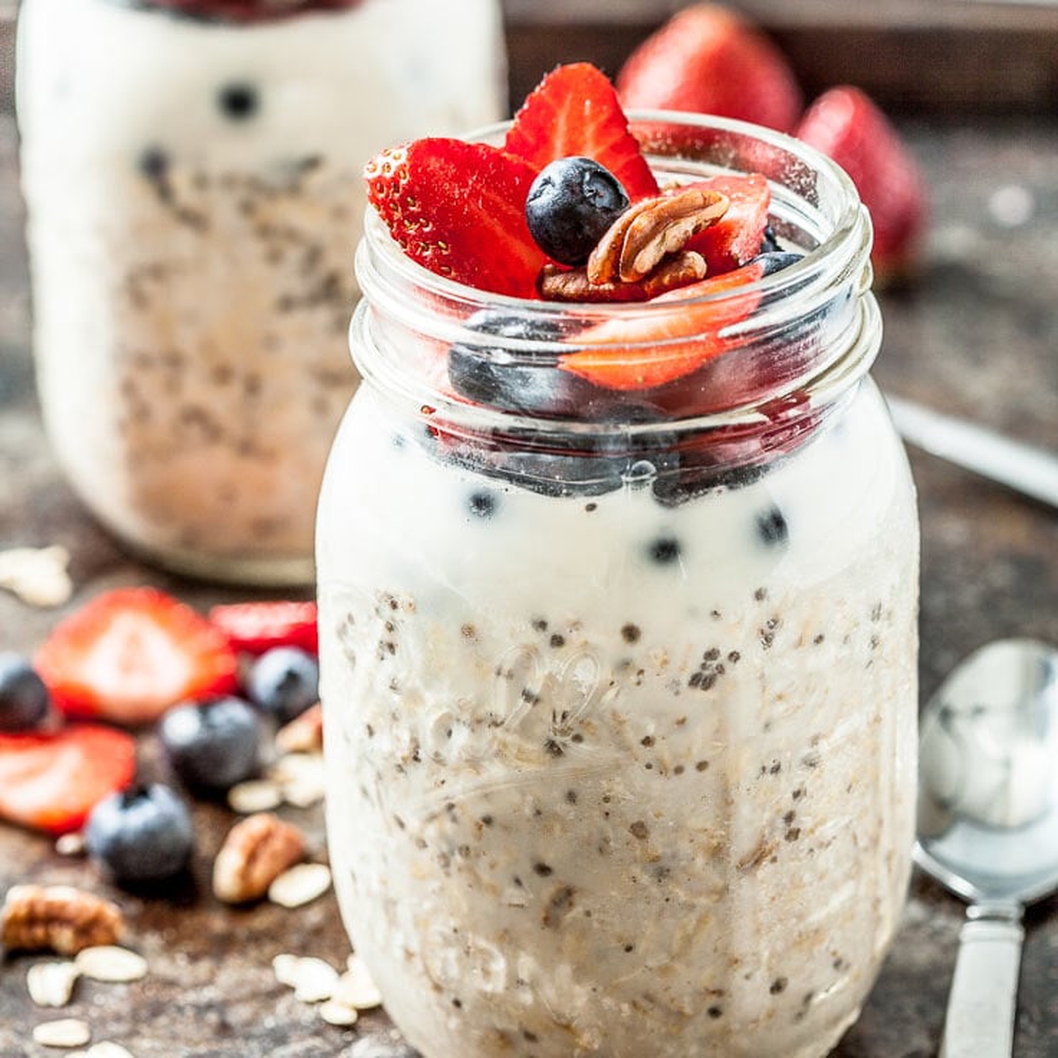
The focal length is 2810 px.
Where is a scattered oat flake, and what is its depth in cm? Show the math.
Pixel: (111, 963)
Endpoints: (74, 960), (145, 968)
Size in the image = sqrt((145 - 74)**2 + (968 - 960)**2) = 71 px
Actual size ~ 1.1 cm
Distance from the camera = focal length * actual size / size in the image = 2810 * 1.1 / 71 = 43.5 cm
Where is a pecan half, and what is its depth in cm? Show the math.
Pixel: (620, 291)
Endpoints: (539, 291), (705, 272)
Size in the image = sqrt((705 - 539)**2 + (291 - 272)**2) = 167 px
Actual size ~ 2.1 cm
Distance from the camera = focal length * actual size / size in the image = 2810 * 2.1 / 167 = 35.3 cm
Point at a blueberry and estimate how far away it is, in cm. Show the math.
Pixel: (515, 370)
Endpoints: (453, 345), (587, 398)
Size in the image = sqrt((587 - 453)**2 + (398 - 345)**2) = 144 px
Actual size ~ 1.7 cm
Distance from the camera = focal length * actual size / size in the image = 2810 * 1.7 / 144 = 33.2 cm
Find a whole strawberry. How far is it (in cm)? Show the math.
Pixel: (873, 173)
Endpoints: (831, 88), (913, 266)
Size in the image = sqrt((913 - 831)**2 + (266 - 88)**2) = 196 px
Actual size ~ 4.2 cm
Distance from the camera = focal length * actual size / size in the image = 2810 * 4.2 / 196 = 60.2 cm
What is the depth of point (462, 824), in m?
0.362
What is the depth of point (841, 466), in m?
0.357
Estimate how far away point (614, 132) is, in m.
0.366
